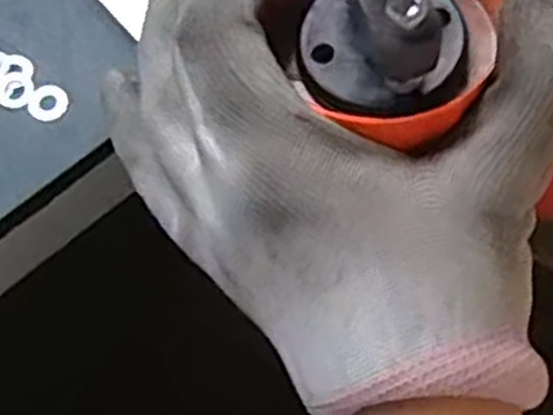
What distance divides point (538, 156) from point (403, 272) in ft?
0.135

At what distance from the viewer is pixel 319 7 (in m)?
0.227

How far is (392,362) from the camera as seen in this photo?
0.197m

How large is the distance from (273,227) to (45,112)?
10.7cm

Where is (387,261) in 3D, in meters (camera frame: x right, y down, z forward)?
(0.026, 0.012, 0.200)

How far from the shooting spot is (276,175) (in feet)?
0.655

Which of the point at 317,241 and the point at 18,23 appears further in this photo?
the point at 18,23

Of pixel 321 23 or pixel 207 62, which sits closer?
pixel 207 62

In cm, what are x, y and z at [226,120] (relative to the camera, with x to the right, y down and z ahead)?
(-1.2, -2.0, 20.4)

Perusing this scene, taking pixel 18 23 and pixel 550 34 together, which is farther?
pixel 18 23

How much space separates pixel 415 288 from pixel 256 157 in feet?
0.156

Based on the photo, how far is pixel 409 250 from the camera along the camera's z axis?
0.200 meters

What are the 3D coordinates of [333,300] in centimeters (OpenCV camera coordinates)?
(1.3, 2.2, 20.2)

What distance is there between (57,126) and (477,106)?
0.134 meters

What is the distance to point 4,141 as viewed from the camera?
0.889 feet

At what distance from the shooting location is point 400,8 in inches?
7.45

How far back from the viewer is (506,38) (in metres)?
0.199

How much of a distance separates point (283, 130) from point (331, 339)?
5.0 cm

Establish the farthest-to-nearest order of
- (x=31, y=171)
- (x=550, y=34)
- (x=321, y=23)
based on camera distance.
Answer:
(x=31, y=171)
(x=321, y=23)
(x=550, y=34)

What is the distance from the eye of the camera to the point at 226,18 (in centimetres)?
20.3

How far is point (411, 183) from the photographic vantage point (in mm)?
204

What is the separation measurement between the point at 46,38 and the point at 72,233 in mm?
69

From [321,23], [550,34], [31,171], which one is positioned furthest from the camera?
[31,171]
